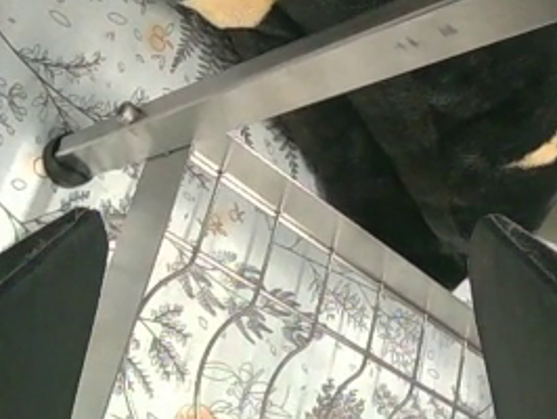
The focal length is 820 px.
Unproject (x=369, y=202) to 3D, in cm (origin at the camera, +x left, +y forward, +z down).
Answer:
(-5.1, 45.8, -0.5)

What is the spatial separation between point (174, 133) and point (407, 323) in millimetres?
259

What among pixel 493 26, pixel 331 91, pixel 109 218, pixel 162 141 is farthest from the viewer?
pixel 109 218

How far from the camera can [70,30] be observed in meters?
0.366

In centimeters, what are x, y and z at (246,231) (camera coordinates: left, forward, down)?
(1.6, 42.2, 1.1)

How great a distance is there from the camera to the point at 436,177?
42.0cm

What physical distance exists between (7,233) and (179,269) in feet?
0.286

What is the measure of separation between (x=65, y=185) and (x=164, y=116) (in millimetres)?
84

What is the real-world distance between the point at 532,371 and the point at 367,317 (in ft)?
1.222

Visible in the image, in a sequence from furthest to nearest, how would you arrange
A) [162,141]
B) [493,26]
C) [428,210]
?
[428,210] > [162,141] > [493,26]

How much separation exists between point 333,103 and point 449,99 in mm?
66

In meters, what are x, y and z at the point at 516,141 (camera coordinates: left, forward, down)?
(-0.114, 0.386, -0.033)

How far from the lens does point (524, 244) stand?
12.6 cm

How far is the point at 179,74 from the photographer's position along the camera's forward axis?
408 mm

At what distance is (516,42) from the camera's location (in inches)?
13.75

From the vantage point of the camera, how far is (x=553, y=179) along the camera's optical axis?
41.3 cm

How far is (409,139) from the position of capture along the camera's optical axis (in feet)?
1.345

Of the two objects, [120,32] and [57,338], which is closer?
[57,338]

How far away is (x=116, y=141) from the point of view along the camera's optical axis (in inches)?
12.44

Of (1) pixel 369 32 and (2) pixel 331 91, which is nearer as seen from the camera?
(1) pixel 369 32

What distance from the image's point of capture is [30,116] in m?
0.346

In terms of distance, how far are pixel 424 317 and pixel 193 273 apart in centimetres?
18.2

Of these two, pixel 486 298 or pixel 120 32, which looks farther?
pixel 120 32
